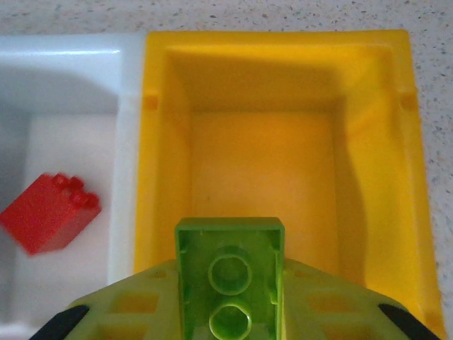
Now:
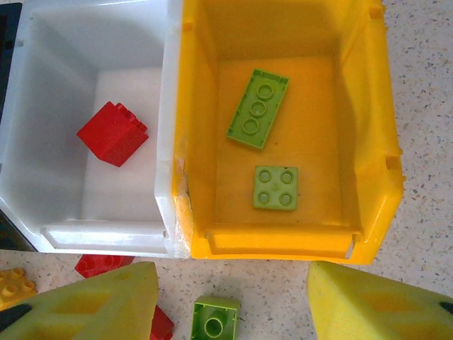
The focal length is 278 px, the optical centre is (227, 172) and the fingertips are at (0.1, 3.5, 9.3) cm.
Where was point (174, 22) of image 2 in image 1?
[131, 92]
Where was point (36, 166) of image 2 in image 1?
out of view
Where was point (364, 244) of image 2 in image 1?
out of view
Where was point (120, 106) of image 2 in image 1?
[61, 179]
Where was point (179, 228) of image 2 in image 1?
out of view
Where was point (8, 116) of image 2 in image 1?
out of view
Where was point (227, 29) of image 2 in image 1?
[204, 86]
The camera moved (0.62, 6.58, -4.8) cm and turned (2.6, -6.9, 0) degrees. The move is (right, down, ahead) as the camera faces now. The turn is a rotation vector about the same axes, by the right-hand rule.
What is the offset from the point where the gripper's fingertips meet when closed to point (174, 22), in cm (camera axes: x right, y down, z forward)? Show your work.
In image 1: (131, 92)
Lens distortion: small
Corrected for the turn = (131, 92) rotated by (-2.6, 6.9, 0) degrees = (168, 108)
Parallax in y = 108 - 22 = 86 px
Pixels from centre = 108 - 172 = -64 px
Depth = (focal length * move down - pixels from centre * move ahead) / parallax = (278 * 6.58 - (-64) * (-4.8)) / 86 = (1829.24 - 307.2) / 86 = 1522.04 / 86 = 17.7 cm
Right of the camera ≈ -3.4 cm
Down from the camera ≈ -9.7 cm
From the fingertips = (right, down, depth) - fingertips = (-3.4, -9.7, 17.7) - (0.1, 3.5, 9.3) = (-3.5, -13.2, 8.4) cm
Would the fingertips close on that exact spot? no
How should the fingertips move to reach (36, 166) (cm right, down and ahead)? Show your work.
In image 1: out of view, so can't triangulate
Depth ≈ 19.7 cm
Right of the camera ≈ -13.7 cm
Down from the camera ≈ -0.4 cm
From the fingertips = (right, down, depth) - fingertips = (-13.7, -0.4, 19.7) - (0.1, 3.5, 9.3) = (-13.8, -3.9, 10.4) cm
Would the fingertips close on that exact spot? no
